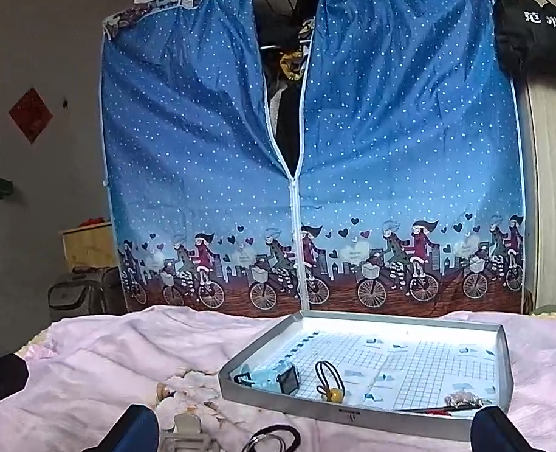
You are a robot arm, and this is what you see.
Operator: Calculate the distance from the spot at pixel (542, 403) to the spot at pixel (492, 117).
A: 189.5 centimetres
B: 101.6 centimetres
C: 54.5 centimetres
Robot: B
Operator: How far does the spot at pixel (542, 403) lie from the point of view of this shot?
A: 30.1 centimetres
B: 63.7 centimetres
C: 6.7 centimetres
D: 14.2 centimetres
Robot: A
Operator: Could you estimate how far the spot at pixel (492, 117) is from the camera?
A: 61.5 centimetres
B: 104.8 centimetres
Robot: B
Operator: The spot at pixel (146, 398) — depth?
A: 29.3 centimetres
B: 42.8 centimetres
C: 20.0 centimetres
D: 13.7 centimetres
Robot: B
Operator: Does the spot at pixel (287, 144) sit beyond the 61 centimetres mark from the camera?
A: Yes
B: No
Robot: A
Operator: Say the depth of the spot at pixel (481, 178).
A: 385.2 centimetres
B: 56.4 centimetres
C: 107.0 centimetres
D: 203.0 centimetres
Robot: C
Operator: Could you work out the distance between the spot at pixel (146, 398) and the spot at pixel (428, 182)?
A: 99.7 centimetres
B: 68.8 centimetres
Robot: A
